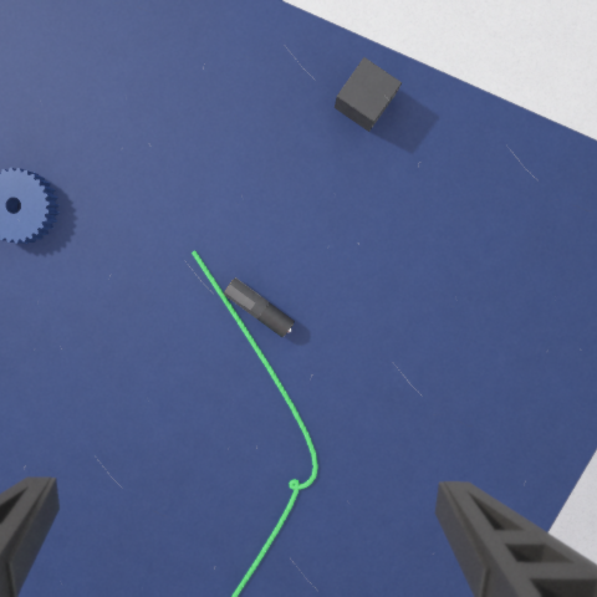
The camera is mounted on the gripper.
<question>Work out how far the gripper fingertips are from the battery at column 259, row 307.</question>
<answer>approximately 27.2 centimetres</answer>
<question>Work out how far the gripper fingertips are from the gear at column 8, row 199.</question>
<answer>approximately 34.2 centimetres</answer>
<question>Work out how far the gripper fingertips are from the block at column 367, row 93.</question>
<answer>approximately 29.7 centimetres</answer>
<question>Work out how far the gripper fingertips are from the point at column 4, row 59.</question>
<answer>approximately 39.3 centimetres</answer>
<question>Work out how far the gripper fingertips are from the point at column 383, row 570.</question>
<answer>approximately 34.2 centimetres</answer>
